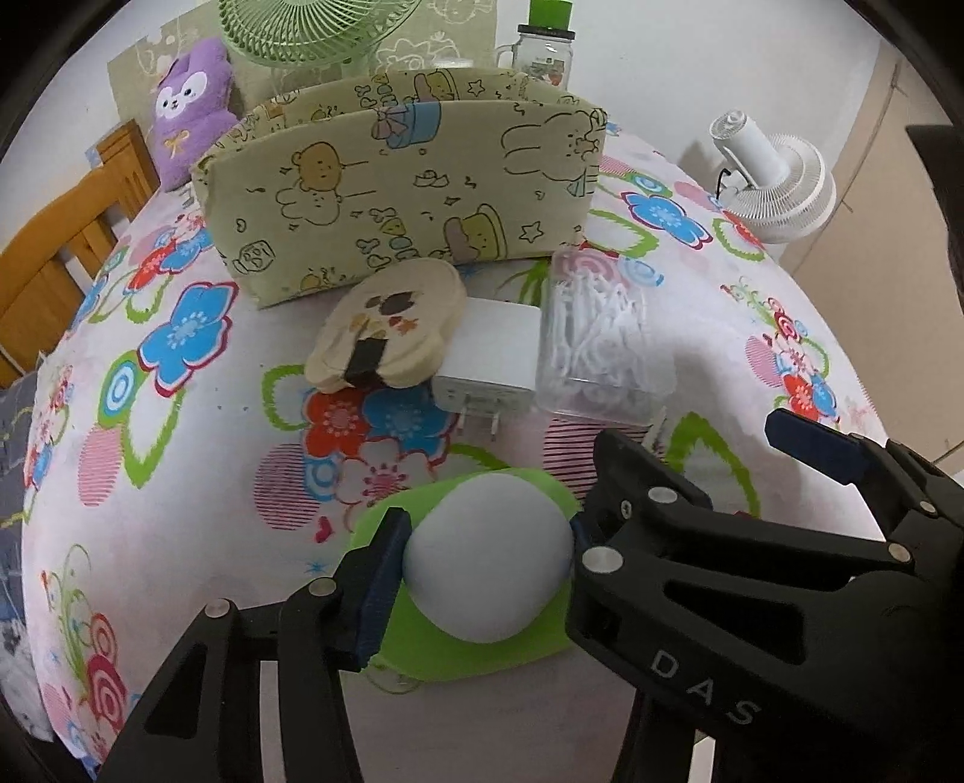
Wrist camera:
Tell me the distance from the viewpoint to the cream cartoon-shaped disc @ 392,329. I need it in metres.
0.146
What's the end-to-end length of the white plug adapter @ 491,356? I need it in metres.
0.051
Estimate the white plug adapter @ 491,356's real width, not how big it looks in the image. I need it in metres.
0.035
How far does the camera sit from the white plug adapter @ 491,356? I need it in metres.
0.142
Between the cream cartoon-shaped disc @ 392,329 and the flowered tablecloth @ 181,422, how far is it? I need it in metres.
0.129
